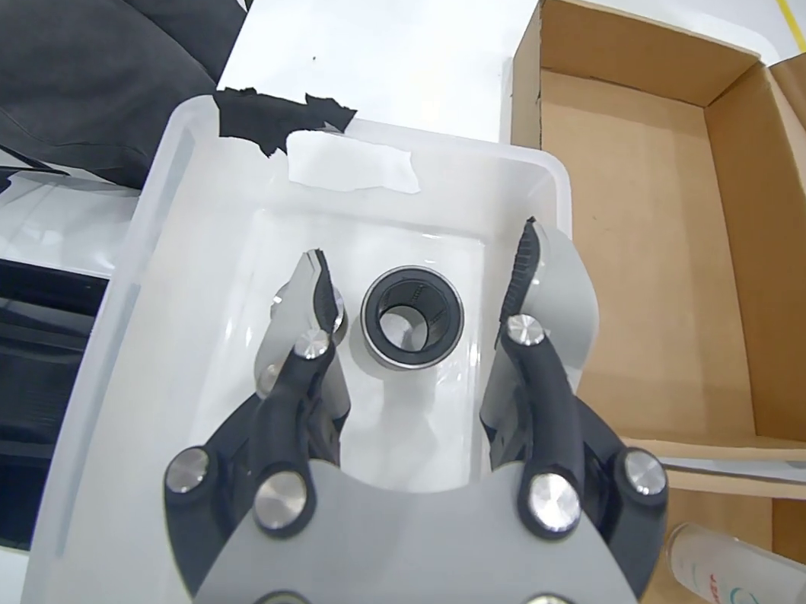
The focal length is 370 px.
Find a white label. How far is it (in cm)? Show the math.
Position in the image: (350, 169)
Endpoints: (288, 161), (411, 163)
Apparent size = sqrt((411 - 288)^2 + (163 - 161)^2) = 123 px
Physical size ≈ 7.1 cm
Distance = focal length * physical size / apparent size = 370 * 7.1 / 123 = 21.4 cm
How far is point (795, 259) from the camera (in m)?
0.25
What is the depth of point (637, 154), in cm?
31.9
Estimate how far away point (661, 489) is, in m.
0.07
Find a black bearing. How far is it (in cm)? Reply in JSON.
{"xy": [412, 328], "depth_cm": 24.5}
